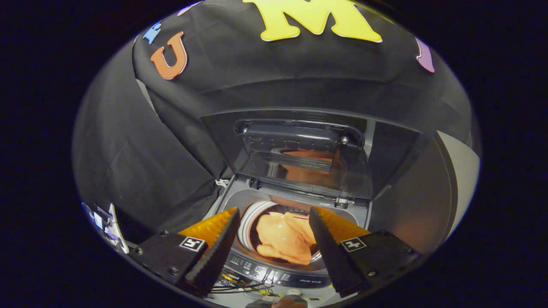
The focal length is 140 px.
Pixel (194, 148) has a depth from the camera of 33.8 in.
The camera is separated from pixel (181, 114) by 25.5 in.
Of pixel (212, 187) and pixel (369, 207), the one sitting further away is pixel (212, 187).
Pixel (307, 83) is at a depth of 15.4 in.
